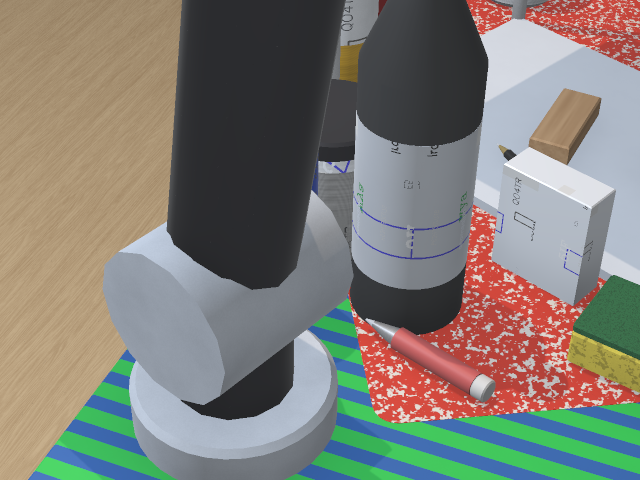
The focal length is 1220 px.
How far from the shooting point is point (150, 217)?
2.351 metres

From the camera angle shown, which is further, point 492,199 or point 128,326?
point 492,199

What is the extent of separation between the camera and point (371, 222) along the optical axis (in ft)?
2.474

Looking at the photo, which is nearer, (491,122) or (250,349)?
(250,349)

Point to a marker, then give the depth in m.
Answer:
(436, 361), 0.761 m

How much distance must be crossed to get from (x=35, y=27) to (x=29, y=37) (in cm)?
4.8

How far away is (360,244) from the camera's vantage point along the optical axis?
2.544ft

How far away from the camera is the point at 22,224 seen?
233.0 centimetres

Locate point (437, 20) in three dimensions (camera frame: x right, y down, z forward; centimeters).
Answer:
(6.5, -12.1, 67.1)

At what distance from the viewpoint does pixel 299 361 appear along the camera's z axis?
2.393 ft

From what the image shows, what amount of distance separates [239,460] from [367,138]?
7.94 inches

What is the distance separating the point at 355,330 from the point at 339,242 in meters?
0.148

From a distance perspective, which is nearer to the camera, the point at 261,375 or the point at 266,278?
the point at 266,278

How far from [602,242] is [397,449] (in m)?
0.206

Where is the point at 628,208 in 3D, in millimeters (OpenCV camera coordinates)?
(227, -23, 895)

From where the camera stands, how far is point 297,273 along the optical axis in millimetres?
647

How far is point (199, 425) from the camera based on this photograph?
0.689 metres

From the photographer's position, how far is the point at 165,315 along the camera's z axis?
63.5 cm
